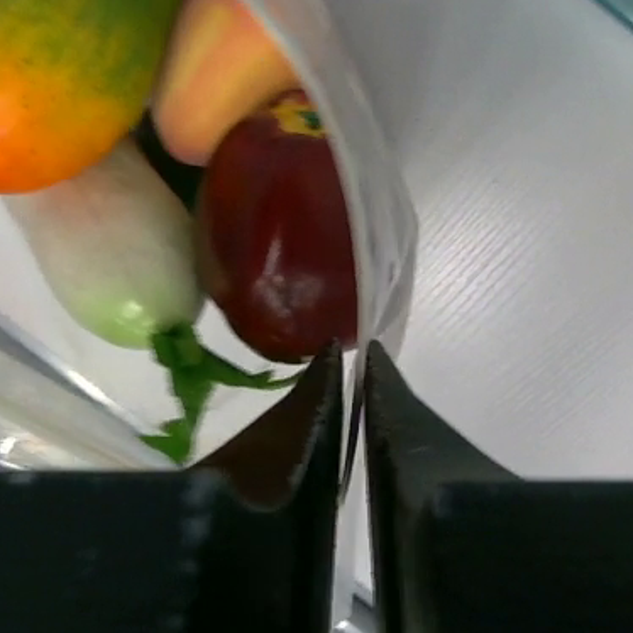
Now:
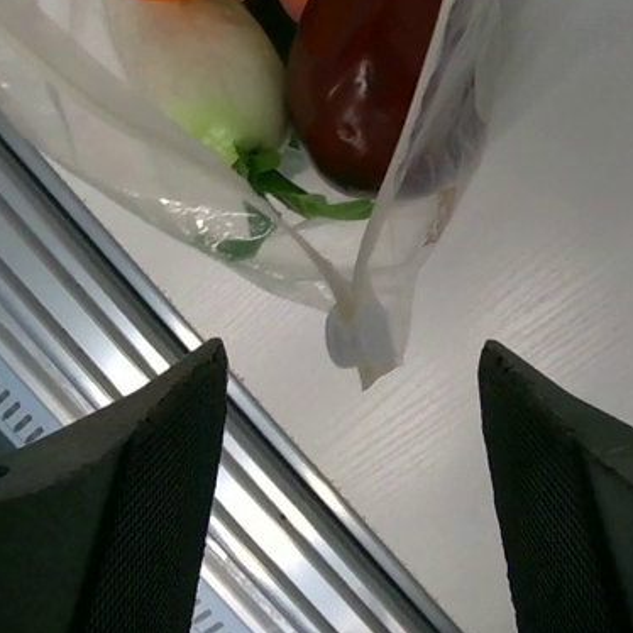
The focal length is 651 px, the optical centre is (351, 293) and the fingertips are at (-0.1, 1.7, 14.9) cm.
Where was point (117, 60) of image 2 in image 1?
[21, 236]
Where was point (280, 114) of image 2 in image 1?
[193, 284]
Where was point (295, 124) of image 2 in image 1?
[211, 296]
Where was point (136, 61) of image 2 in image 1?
[38, 244]
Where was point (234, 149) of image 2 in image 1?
[151, 336]
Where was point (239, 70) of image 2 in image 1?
[141, 253]
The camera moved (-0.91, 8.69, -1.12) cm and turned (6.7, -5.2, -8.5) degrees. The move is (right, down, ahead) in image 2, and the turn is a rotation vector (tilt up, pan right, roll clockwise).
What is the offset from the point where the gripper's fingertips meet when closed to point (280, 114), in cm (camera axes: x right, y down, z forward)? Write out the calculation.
Match in image 1: (193, 284)
Lens distortion: small
Without the rotation = (193, 284) rotated by (-6.7, 5.2, 8.5) degrees = (251, 341)
Parallax in y = 341 - 114 = 227 px
Pixels from centre = 341 - 293 = 48 px
Depth = (focal length × move down - pixels from centre × move ahead) / parallax = (651 × 8.69 - 48 × (-1.12)) / 227 = (5657.19 - (-53.76)) / 227 = 5710.95 / 227 = 25.2 cm
Right of the camera = (x - centre x) × depth / focal length = (280 - 351) × 25.2 / 651 = -2.7 cm
Down from the camera = (y - centre y) × depth / focal length = (114 - 293) × 25.2 / 651 = -6.9 cm
Offset = (right, down, depth) - fingertips = (-2.7, -6.9, 25.2) - (-0.1, 1.7, 14.9) = (-2.6, -8.6, 10.3) cm
If I closed now, would that point be between the fingertips? no
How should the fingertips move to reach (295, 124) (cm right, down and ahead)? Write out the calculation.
Match in image 1: (211, 296)
Lens distortion: small
Without the rotation = (211, 296) rotated by (-6.7, 5.2, 8.5) degrees = (267, 355)
Parallax in y = 355 - 124 = 231 px
Pixels from centre = 355 - 293 = 62 px
Depth = (focal length × move down - pixels from centre × move ahead) / parallax = (651 × 8.69 - 62 × (-1.12)) / 231 = (5657.19 - (-69.44)) / 231 = 5726.63 / 231 = 24.8 cm
Right of the camera = (x - centre x) × depth / focal length = (295 - 351) × 24.8 / 651 = -2.1 cm
Down from the camera = (y - centre y) × depth / focal length = (124 - 293) × 24.8 / 651 = -6.4 cm
Offset = (right, down, depth) - fingertips = (-2.1, -6.4, 24.8) - (-0.1, 1.7, 14.9) = (-2.0, -8.1, 9.9) cm
If I closed now, would that point be between the fingertips? no
